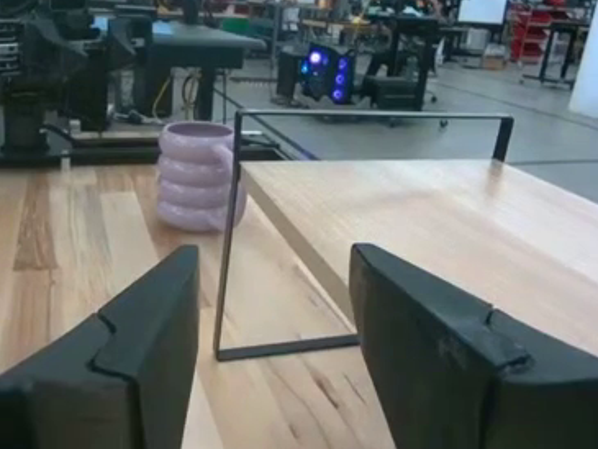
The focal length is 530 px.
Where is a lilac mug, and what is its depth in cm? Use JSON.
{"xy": [195, 163], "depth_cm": 54.0}
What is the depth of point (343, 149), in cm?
404.5
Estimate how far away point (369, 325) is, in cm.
9.4
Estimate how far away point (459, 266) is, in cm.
22.5
